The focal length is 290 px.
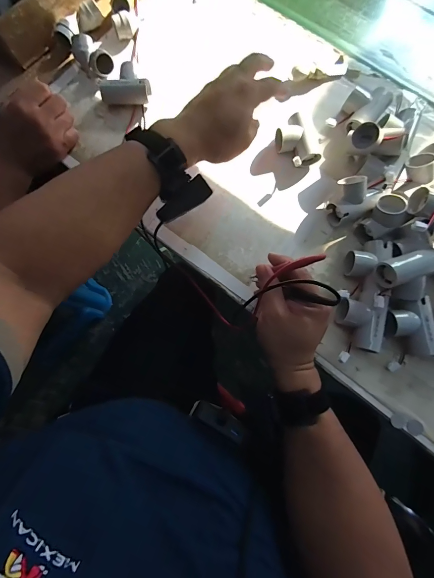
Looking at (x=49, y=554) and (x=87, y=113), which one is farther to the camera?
(x=87, y=113)

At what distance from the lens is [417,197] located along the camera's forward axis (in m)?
0.389

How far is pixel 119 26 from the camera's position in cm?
45.9

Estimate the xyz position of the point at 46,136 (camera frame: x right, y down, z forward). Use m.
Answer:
(-0.246, -0.220, 0.400)

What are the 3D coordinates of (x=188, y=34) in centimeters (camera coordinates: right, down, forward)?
(-5.1, -44.6, 49.0)

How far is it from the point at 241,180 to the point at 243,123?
0.117 meters

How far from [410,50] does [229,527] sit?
0.755 m

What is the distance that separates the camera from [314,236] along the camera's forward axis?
421 mm

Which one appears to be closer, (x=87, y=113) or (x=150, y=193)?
(x=150, y=193)

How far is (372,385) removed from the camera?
38.9 cm

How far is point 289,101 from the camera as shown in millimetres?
468

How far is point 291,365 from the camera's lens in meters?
0.325

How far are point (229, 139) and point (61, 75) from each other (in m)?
0.366

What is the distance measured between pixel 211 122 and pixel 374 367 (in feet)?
1.203

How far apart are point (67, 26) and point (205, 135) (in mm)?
376

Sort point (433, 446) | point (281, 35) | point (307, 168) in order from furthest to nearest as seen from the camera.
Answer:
point (281, 35) → point (307, 168) → point (433, 446)

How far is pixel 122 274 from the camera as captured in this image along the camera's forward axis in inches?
45.91

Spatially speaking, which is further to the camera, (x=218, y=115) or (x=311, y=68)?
(x=311, y=68)

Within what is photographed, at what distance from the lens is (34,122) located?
1.249 feet

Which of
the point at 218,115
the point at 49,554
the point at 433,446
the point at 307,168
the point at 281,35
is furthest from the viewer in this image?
the point at 281,35

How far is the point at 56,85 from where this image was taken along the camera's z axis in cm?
46.6

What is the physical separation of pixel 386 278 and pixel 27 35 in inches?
25.85

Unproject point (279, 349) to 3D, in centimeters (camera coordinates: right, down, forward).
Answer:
(6.8, 6.6, 32.3)
